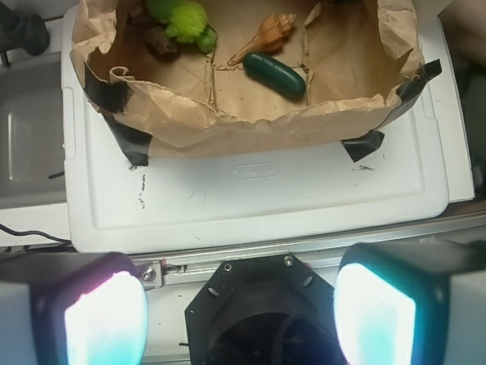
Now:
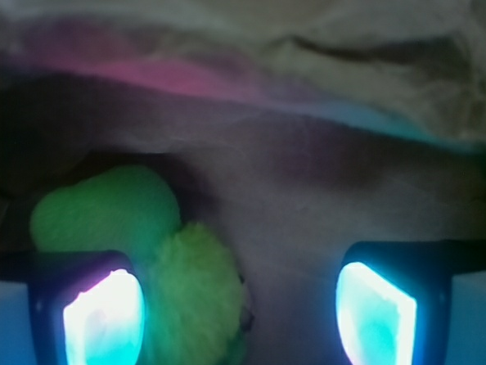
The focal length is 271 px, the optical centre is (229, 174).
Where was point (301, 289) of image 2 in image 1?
[226, 19]
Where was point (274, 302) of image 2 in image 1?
[219, 25]
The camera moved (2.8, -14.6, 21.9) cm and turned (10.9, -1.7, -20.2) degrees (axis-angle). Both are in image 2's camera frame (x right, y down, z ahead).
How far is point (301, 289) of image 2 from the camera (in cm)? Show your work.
Match in image 1: (226, 19)
Lens distortion: small
With the camera's turn undone = (226, 19) rotated by (-10.9, 1.7, 20.2) degrees = (275, 89)
Disparity in y = 89 - 289 = -200 px
Pixels from centre = 89 - 174 = -85 px
Depth = (focal length * move down - pixels from centre * move ahead) / disparity = (271 * (-14.6) - (-85) * 21.9) / (-200) = (-3956.6 - (-1861.5)) / (-200) = -2095.1 / (-200) = 10.5 cm
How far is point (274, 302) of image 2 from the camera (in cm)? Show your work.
Match in image 1: (219, 25)
Lens distortion: small
With the camera's turn undone = (219, 25) rotated by (-10.9, 1.7, 20.2) degrees = (267, 92)
Disparity in y = 92 - 302 = -210 px
Pixels from centre = 92 - 174 = -82 px
Depth = (focal length * move down - pixels from centre * move ahead) / disparity = (271 * (-14.6) - (-82) * 21.9) / (-210) = (-3956.6 - (-1795.8)) / (-210) = -2160.8 / (-210) = 10.3 cm
